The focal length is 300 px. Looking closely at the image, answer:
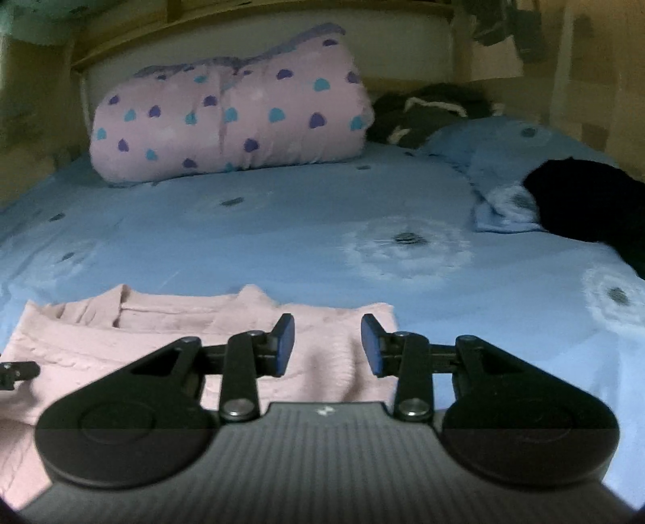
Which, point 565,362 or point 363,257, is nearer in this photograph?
point 565,362

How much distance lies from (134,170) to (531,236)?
97.8 cm

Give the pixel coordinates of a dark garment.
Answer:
(593, 201)

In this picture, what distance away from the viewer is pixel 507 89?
80.9 centimetres

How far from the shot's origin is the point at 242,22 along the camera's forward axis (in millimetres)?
1005

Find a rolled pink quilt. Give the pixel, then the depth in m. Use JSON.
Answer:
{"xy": [230, 120], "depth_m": 0.697}

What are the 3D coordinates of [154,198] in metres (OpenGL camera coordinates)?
(-0.435, 0.125, -0.662)

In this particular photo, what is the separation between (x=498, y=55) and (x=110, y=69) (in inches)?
70.53

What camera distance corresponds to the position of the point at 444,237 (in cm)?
40.0

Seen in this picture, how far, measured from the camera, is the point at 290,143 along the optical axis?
2.428 feet

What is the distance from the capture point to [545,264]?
31.6 cm

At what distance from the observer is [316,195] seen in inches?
23.08

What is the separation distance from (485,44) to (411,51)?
13.54 inches

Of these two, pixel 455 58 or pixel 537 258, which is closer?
pixel 537 258

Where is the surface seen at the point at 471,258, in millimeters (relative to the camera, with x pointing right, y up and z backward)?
(182, -14, -346)

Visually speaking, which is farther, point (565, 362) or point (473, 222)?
point (473, 222)

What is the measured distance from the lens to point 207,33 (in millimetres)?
1016

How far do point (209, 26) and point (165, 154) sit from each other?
78.9cm

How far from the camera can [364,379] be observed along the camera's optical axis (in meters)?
0.194
